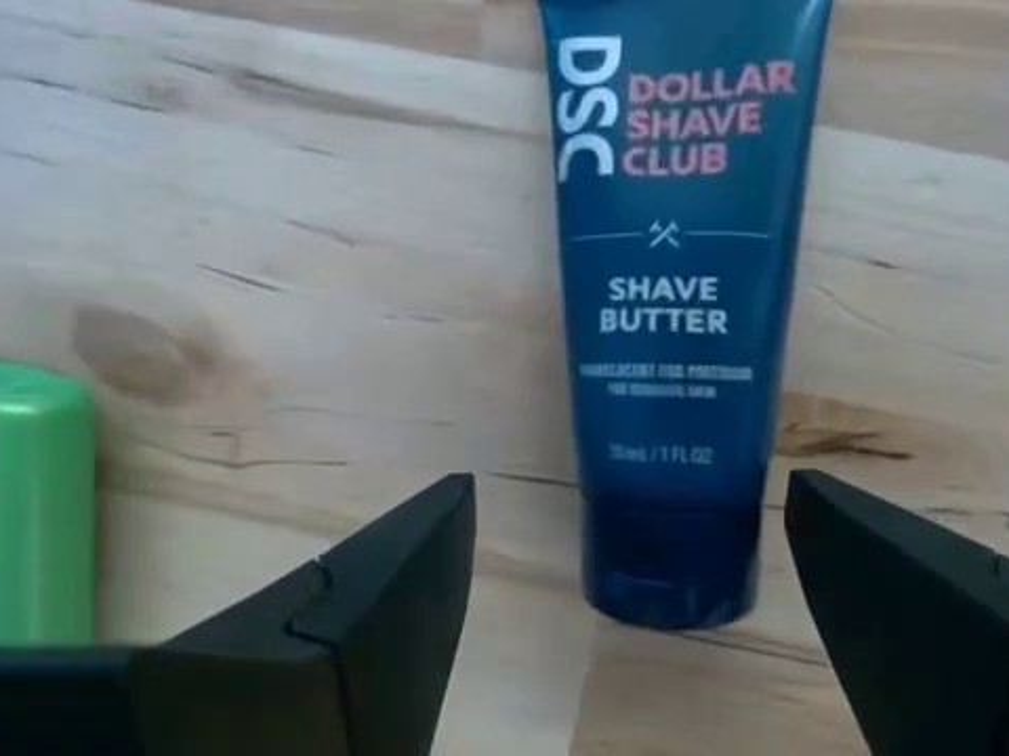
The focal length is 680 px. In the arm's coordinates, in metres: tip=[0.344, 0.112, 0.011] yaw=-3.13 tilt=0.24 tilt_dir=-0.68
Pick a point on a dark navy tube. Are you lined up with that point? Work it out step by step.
Dark navy tube: pixel (677, 295)
Going straight down, the gripper lands at: (645, 494)
Error right in the image ~ 0.003 m
Error up in the image ~ 0.032 m
Image right, in the arm's axes = (cos(yaw), sin(yaw)) = (cos(-3.13), sin(-3.13)) = (-1.000, -0.012)
Image up, in the arm's axes = (-sin(yaw), cos(yaw)) = (0.012, -1.000)
Move = error right * image right + error up * image up = 0.003 * (-1.000, -0.012) + 0.032 * (0.012, -1.000) = (-0.003, -0.032) m
Target = tip + move = (0.344, 0.112) + (-0.003, -0.032) = (0.341, 0.080) m
Distance to move = sqrt((-0.003)**2 + (-0.032)**2) = 0.032 m
Lined up (within 0.02 m)? 0.032 >= 0.02, so no
